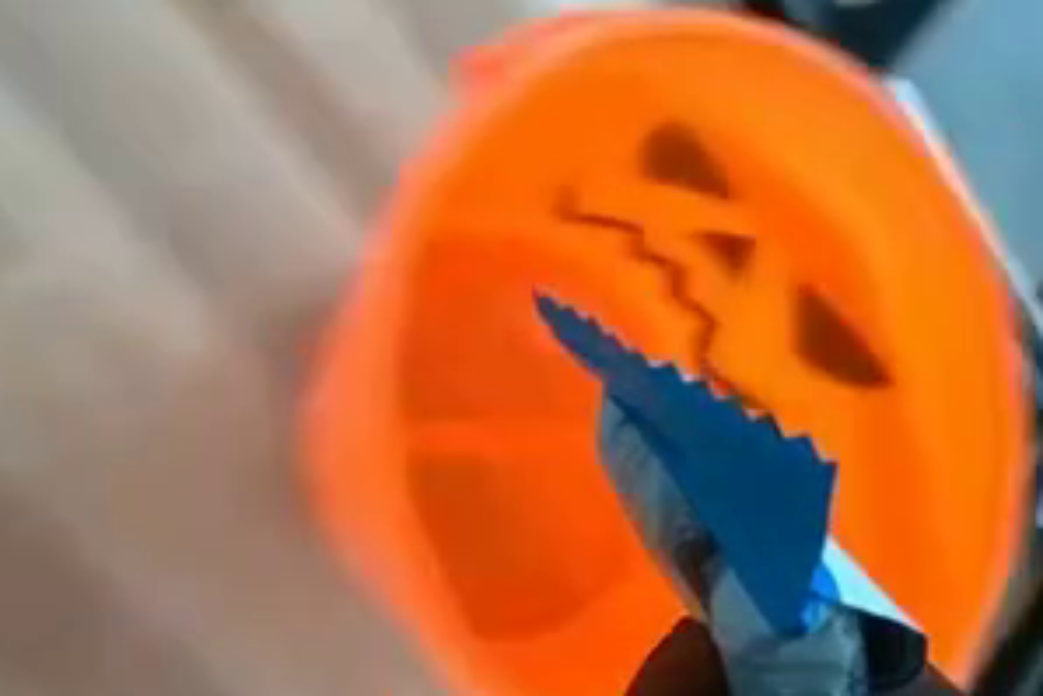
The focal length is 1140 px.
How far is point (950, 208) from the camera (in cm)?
24.5
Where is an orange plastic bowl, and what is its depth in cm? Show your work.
Position in the image: (677, 169)
Opposite edges: (298, 445), (1004, 296)
Span in pixels = √((1004 - 298)² + (445 - 296)²) = 722 px
Real span ≈ 17.8 cm
Distance = focal length × real span / span in pixels = 1140 × 17.8 / 722 = 28.1 cm
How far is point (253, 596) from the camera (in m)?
0.284
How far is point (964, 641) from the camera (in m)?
0.252
